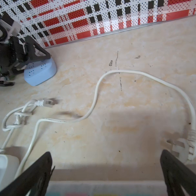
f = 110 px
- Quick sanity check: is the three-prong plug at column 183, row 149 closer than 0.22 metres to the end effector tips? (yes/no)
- Yes.
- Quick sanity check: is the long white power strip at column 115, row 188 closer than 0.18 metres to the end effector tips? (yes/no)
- Yes.
